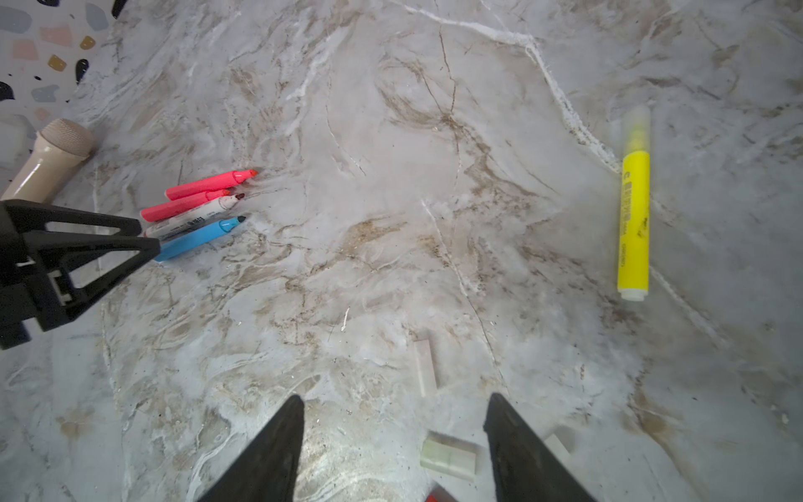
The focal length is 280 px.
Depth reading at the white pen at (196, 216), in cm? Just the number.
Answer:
30.3
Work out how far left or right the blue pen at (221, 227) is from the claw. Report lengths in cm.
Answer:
18.2 left
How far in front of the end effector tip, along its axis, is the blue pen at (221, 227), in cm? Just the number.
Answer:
20.6
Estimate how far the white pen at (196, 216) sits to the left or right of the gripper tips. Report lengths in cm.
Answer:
21.7 left
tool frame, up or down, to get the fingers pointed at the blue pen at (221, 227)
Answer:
down
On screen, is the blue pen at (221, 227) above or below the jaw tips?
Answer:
above
